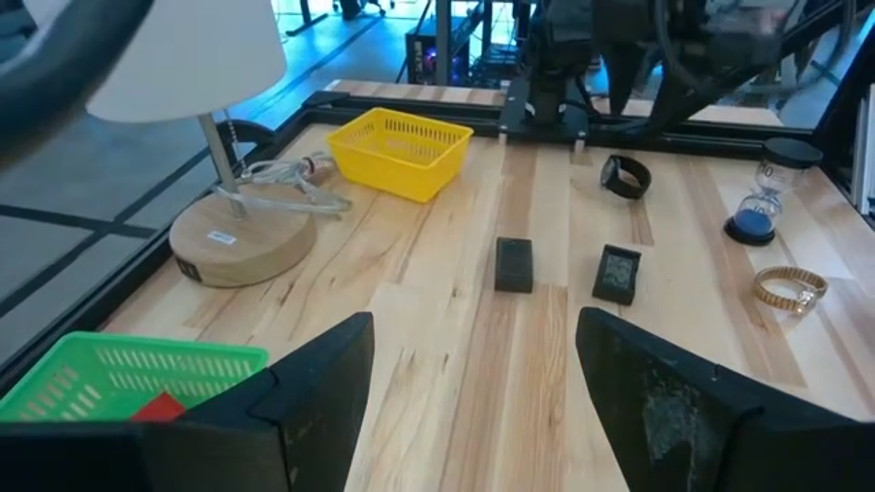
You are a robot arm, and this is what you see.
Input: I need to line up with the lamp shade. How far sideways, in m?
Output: That's 0.178 m to the left.
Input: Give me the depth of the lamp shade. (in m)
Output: About 0.307 m from the camera.
